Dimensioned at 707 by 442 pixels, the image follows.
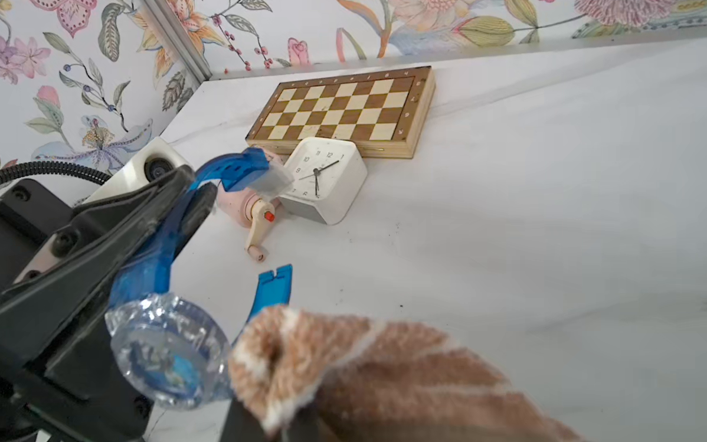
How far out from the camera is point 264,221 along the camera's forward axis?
18.38 inches

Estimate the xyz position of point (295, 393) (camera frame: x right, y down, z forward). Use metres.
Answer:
(-0.012, 0.030, 0.079)

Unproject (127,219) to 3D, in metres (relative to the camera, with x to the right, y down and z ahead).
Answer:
(-0.076, 0.000, 0.121)

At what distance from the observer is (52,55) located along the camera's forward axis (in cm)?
57.8

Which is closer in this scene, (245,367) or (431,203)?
(245,367)

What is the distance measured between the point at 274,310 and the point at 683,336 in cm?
31.9

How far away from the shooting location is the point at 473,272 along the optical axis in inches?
14.79

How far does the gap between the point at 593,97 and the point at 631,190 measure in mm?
112

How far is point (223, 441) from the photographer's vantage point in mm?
72

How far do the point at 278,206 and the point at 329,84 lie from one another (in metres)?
0.196

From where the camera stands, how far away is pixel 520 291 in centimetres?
35.6

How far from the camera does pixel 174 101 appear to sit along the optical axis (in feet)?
2.656

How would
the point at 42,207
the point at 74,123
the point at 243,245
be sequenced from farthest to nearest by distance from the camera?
the point at 74,123, the point at 243,245, the point at 42,207

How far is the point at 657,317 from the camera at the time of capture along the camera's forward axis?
12.68 inches

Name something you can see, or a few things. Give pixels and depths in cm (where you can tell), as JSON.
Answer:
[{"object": "brown striped cloth", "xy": [387, 374]}, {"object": "dial", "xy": [169, 356], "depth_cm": 11.7}, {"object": "white clock", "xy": [322, 179], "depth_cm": 44.4}]

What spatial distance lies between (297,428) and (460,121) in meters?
0.445

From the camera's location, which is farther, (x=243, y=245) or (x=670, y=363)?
(x=243, y=245)

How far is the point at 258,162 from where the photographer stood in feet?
0.532
